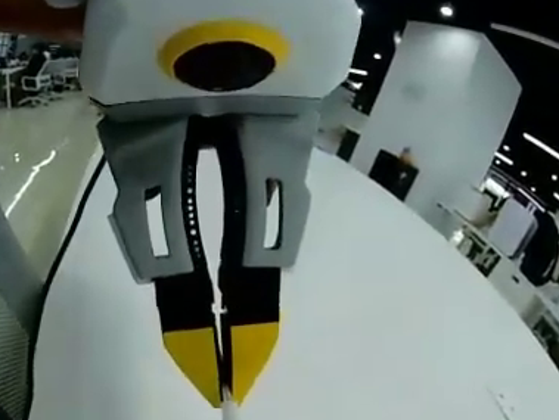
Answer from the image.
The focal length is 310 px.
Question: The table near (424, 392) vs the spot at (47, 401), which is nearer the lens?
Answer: spot at (47, 401)

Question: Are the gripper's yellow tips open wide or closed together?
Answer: The yellow tips are closed together, or very nearly so.

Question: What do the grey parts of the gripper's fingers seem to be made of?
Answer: plastic

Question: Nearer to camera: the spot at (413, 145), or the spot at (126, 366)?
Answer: spot at (126, 366)

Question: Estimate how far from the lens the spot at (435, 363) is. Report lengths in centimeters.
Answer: 36.5

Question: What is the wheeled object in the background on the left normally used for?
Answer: sitting at a desk

